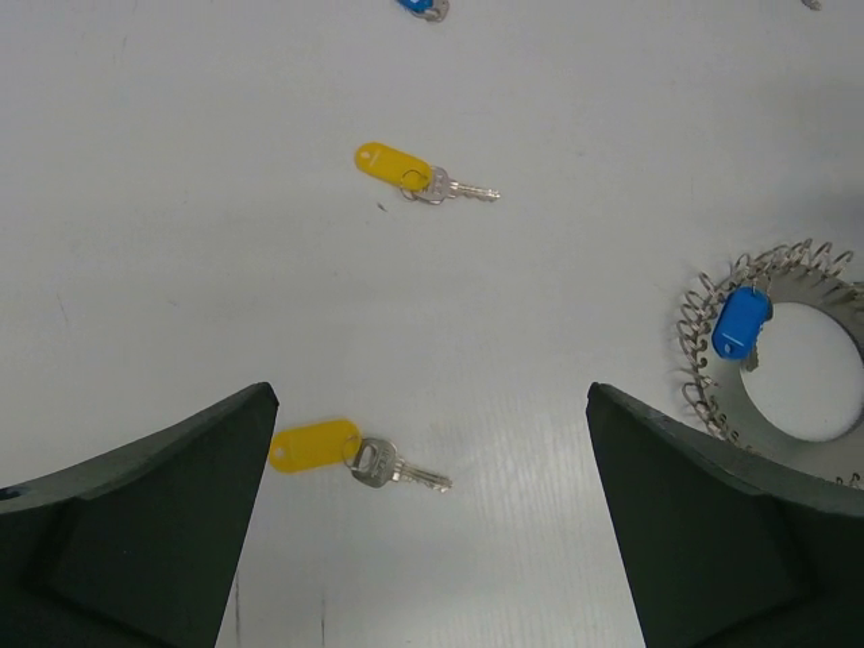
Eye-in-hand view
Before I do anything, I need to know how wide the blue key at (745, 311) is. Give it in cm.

2.5 cm

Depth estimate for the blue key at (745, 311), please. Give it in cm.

31.8 cm

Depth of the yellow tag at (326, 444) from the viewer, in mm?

277 mm

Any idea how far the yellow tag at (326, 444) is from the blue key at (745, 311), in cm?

25.9 cm

